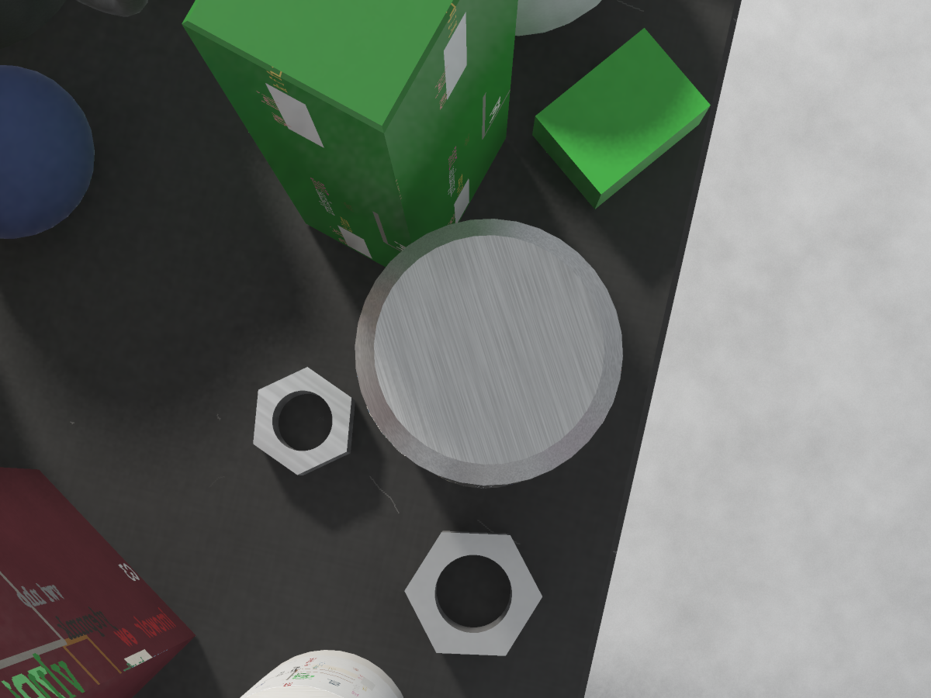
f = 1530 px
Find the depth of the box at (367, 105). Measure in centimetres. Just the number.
24.9
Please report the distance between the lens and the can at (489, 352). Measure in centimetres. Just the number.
29.8
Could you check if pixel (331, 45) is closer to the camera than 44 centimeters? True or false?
true
